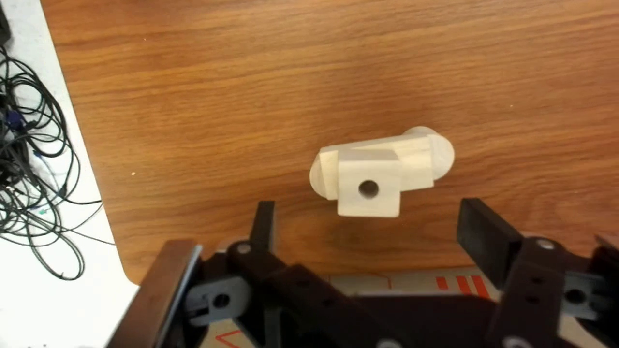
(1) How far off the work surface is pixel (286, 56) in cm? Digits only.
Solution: 0
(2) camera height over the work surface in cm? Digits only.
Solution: 24
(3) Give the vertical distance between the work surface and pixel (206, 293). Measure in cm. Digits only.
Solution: 15
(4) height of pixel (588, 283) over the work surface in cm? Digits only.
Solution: 13
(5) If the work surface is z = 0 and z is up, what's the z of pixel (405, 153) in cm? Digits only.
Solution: 4
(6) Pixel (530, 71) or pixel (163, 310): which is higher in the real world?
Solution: pixel (163, 310)
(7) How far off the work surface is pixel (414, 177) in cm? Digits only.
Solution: 4
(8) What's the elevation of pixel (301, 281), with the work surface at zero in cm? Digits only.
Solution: 16
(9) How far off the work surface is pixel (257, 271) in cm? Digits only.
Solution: 15
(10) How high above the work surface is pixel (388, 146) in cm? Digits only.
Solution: 4
